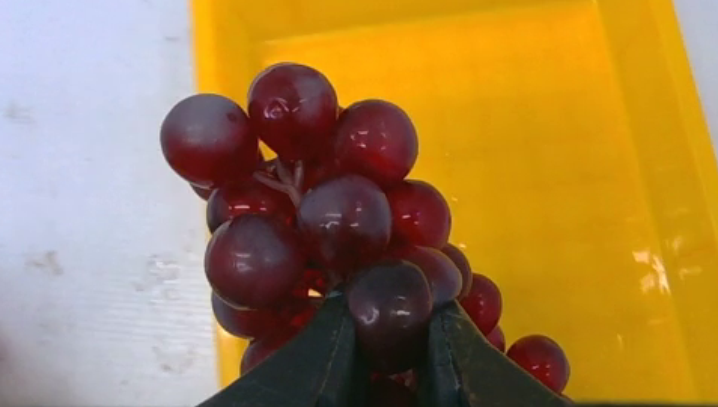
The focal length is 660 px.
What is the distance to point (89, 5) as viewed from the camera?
16.82 inches

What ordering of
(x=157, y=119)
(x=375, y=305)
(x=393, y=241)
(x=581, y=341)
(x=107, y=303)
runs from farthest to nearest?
(x=157, y=119), (x=107, y=303), (x=581, y=341), (x=393, y=241), (x=375, y=305)

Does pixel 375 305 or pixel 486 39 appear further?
pixel 486 39

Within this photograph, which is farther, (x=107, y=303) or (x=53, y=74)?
(x=53, y=74)

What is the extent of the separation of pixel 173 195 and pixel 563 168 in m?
0.23

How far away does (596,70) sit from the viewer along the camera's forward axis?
385 millimetres

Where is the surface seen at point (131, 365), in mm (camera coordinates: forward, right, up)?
(364, -124, -89)

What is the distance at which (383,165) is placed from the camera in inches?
5.96

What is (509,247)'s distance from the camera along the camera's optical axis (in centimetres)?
36.1

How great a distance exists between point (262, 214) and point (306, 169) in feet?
0.05

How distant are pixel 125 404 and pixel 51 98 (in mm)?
190

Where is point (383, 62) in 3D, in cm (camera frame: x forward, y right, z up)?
(39.8, 1.5, 8.5)

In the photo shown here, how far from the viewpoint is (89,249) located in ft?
1.26

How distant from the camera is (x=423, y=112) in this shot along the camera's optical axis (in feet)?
1.27

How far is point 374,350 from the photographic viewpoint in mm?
120

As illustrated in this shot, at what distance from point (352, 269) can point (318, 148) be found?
32mm

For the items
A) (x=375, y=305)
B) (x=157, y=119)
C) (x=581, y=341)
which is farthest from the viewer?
(x=157, y=119)

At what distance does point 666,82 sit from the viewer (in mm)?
330

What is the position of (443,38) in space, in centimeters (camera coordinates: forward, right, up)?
(39.9, 5.2, 10.1)

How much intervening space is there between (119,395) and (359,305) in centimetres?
28.5

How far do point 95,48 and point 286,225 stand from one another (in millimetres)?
325

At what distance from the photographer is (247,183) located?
15.5 centimetres

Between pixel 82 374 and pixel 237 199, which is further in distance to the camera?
pixel 82 374
